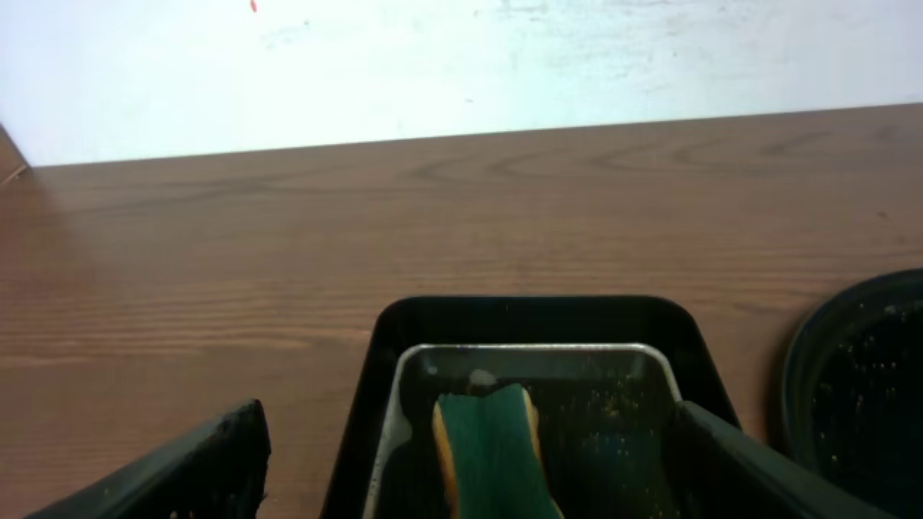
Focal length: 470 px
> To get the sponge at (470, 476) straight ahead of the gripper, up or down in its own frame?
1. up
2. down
2.
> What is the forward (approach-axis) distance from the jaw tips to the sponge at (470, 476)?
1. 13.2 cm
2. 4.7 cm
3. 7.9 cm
3.
